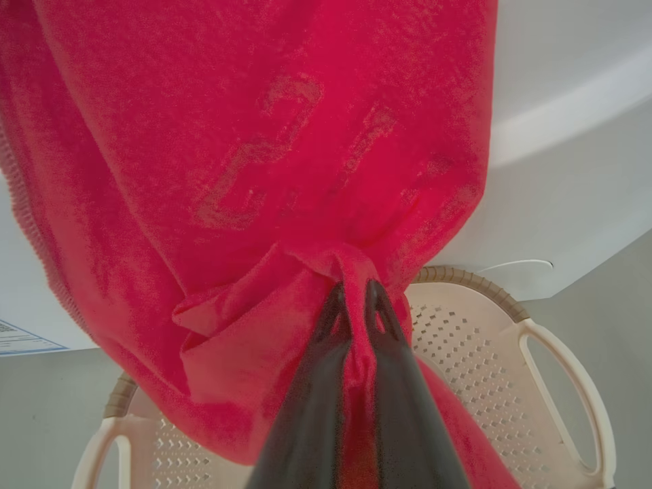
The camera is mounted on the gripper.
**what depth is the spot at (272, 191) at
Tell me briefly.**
Roughly 0.143 metres.

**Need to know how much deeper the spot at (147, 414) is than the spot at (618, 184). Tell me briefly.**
by 0.034 metres

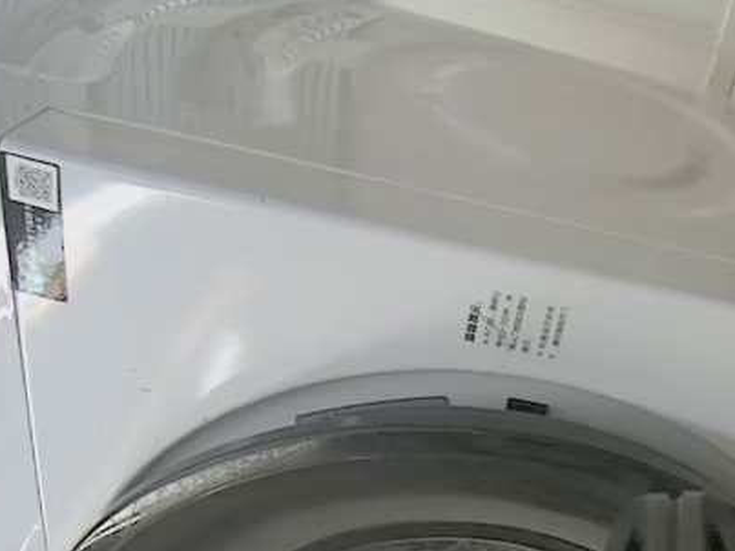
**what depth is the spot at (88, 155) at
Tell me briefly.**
Roughly 0.469 metres.

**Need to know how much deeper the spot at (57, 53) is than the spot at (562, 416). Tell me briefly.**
by 0.138 metres

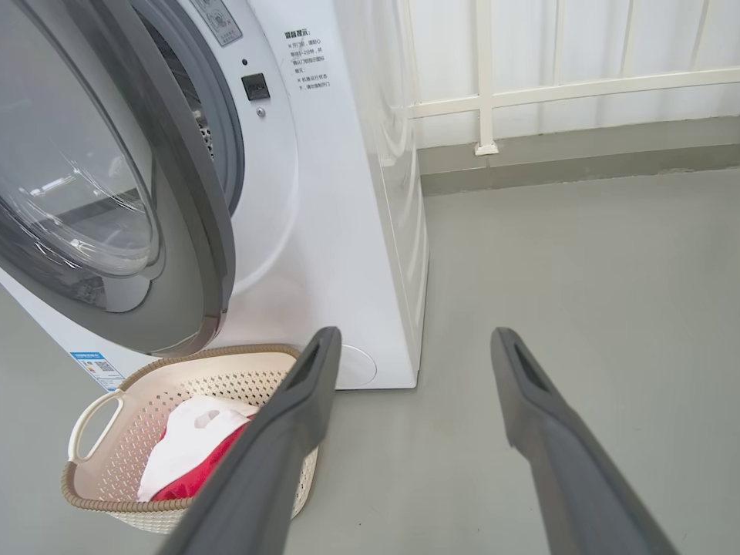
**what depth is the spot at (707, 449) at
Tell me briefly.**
Roughly 0.449 metres.

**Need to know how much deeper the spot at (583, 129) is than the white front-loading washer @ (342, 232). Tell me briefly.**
by 0.895 metres

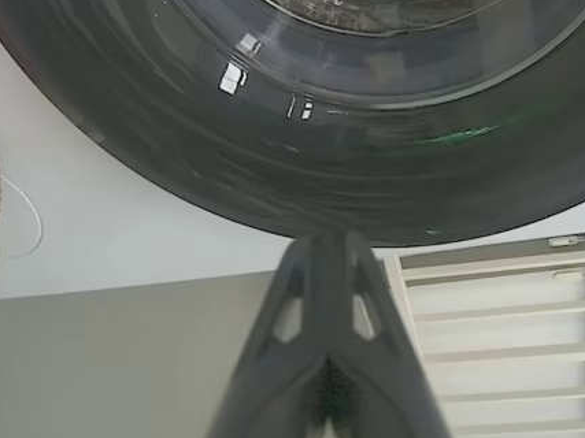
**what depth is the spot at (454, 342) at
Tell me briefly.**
Roughly 2.037 metres.

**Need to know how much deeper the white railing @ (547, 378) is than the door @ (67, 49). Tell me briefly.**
by 1.609 metres

